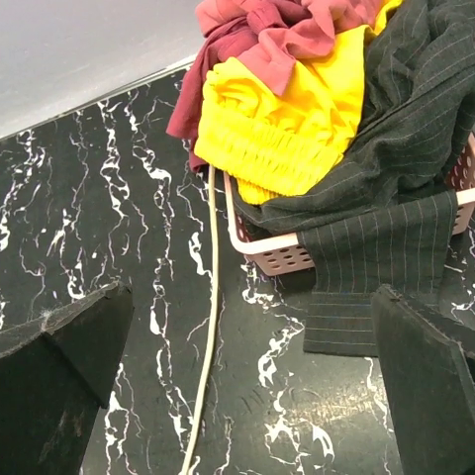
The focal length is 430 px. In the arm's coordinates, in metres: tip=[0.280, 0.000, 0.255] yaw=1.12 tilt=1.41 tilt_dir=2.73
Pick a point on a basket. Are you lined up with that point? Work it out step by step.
Basket: pixel (277, 252)
Where the gripper would land if lowered vertically: (334, 406)
Offset right in the image ~ -0.031 m
Offset up in the image ~ 0.117 m
Image right, in the arm's axes = (cos(yaw), sin(yaw)) = (cos(1.12), sin(1.12)) = (0.436, 0.900)
Image up, in the arm's axes = (-sin(yaw), cos(yaw)) = (-0.900, 0.436)
Move = offset right * image right + offset up * image up = -0.031 * (0.436, 0.900) + 0.117 * (-0.900, 0.436) = (-0.119, 0.023) m
Target = tip + move = (0.280, 0.000) + (-0.119, 0.023) = (0.161, 0.023) m
Distance to move = sqrt((-0.119)**2 + 0.023**2) = 0.121 m
Lined up (within 0.02 m)? 0.121 >= 0.02, so no
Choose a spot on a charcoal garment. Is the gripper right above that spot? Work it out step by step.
Charcoal garment: pixel (379, 197)
Where the gripper would land if lowered vertically: (334, 406)
Offset right in the image ~ 0.058 m
Offset up in the image ~ 0.138 m
Image right, in the arm's axes = (cos(yaw), sin(yaw)) = (cos(1.12), sin(1.12)) = (0.436, 0.900)
Image up, in the arm's axes = (-sin(yaw), cos(yaw)) = (-0.900, 0.436)
Move = offset right * image right + offset up * image up = 0.058 * (0.436, 0.900) + 0.138 * (-0.900, 0.436) = (-0.099, 0.112) m
Target = tip + move = (0.280, 0.000) + (-0.099, 0.112) = (0.181, 0.112) m
Distance to move = sqrt((-0.099)**2 + 0.112**2) = 0.149 m
Lined up (within 0.02 m)? 0.149 >= 0.02, so no
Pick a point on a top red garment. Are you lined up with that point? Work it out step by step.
Top red garment: pixel (271, 32)
Where the gripper would land if lowered vertically: (334, 406)
Offset right in the image ~ -0.005 m
Offset up in the image ~ 0.246 m
Image right, in the arm's axes = (cos(yaw), sin(yaw)) = (cos(1.12), sin(1.12)) = (0.436, 0.900)
Image up, in the arm's axes = (-sin(yaw), cos(yaw)) = (-0.900, 0.436)
Move = offset right * image right + offset up * image up = -0.005 * (0.436, 0.900) + 0.246 * (-0.900, 0.436) = (-0.224, 0.103) m
Target = tip + move = (0.280, 0.000) + (-0.224, 0.103) = (0.056, 0.103) m
Distance to move = sqrt((-0.224)**2 + 0.103**2) = 0.247 m
Lined up (within 0.02 m)? 0.247 >= 0.02, so no
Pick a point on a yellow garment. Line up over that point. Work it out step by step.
Yellow garment: pixel (274, 139)
Where the gripper would land if lowered vertically: (334, 406)
Offset right in the image ~ -0.014 m
Offset up in the image ~ 0.173 m
Image right, in the arm's axes = (cos(yaw), sin(yaw)) = (cos(1.12), sin(1.12)) = (0.436, 0.900)
Image up, in the arm's axes = (-sin(yaw), cos(yaw)) = (-0.900, 0.436)
Move = offset right * image right + offset up * image up = -0.014 * (0.436, 0.900) + 0.173 * (-0.900, 0.436) = (-0.162, 0.063) m
Target = tip + move = (0.280, 0.000) + (-0.162, 0.063) = (0.118, 0.063) m
Distance to move = sqrt((-0.162)**2 + 0.063**2) = 0.174 m
Lined up to begin with (within 0.02 m)? 0.174 >= 0.02, so no
